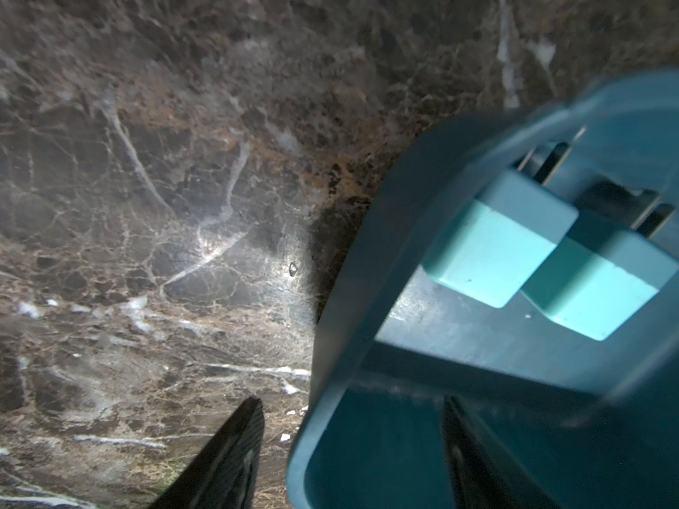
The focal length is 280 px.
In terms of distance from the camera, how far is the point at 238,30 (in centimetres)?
9.0

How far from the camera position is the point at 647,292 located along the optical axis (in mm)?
114

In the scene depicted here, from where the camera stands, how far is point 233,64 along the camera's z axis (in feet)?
0.307

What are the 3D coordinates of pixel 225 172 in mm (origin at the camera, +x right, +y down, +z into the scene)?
(-43, -29, 108)

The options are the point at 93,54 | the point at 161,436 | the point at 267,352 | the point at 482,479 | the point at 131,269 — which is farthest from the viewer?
the point at 161,436

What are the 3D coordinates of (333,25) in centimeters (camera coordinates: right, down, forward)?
(-0.2, -6.9, 9.1)

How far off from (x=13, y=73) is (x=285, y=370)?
149 millimetres

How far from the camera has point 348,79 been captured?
3.85 inches

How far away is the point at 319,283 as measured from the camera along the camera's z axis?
0.442ft

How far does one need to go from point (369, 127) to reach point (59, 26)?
0.322 ft

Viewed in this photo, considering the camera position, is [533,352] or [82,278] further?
[533,352]

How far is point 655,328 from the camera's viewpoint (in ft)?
0.540

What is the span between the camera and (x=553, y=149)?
0.103 m

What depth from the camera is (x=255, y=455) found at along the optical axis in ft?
0.302

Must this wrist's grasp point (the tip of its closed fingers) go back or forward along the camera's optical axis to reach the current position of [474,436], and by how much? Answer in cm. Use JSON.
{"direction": "back", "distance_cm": 2.2}

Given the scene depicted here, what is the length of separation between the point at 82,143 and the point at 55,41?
1.09 inches

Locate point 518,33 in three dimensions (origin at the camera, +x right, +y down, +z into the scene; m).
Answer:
(0.063, -0.072, 0.096)

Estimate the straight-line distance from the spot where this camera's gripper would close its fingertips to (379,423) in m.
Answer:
0.065

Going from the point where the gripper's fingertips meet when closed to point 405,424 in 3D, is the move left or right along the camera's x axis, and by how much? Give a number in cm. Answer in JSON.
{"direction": "right", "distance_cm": 3.1}

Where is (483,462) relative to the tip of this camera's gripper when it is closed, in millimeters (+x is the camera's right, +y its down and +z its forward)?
(31, -2, -29)

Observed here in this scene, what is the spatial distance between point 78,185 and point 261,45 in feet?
0.268

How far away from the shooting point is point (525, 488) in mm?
60

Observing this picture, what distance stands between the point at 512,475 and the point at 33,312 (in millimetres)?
184

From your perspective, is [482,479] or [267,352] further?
[267,352]

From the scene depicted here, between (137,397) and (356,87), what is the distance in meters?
0.179

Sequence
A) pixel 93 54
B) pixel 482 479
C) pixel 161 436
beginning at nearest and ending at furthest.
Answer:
1. pixel 482 479
2. pixel 93 54
3. pixel 161 436

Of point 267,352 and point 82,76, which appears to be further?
point 267,352
